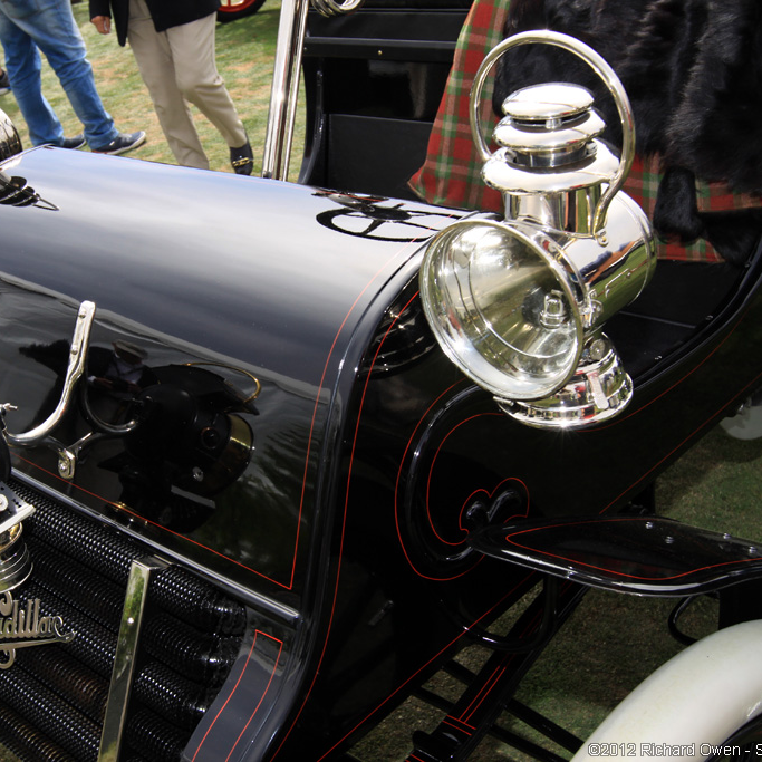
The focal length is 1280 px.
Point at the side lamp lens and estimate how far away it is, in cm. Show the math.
Position in the image: (502, 308)
Opposite edges: (446, 229), (557, 388)
Size in pixels = √((557 − 446)² + (388 − 229)²) = 194 px
Real size ≈ 14.9 cm
Depth = focal length × real size ÷ size in pixels = 1280 × 14.9 ÷ 194 = 98.3 cm
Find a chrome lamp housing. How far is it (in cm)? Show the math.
Position in the image: (543, 253)
Opposite edges: (530, 422), (561, 35)
Size in pixels = √((561 − 530)² + (422 − 35)²) = 388 px
Real size ≈ 29.0 cm
Depth = focal length × real size ÷ size in pixels = 1280 × 29.0 ÷ 388 = 95.7 cm
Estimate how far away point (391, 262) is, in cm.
107.2
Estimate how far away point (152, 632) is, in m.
1.102
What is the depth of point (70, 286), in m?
1.181
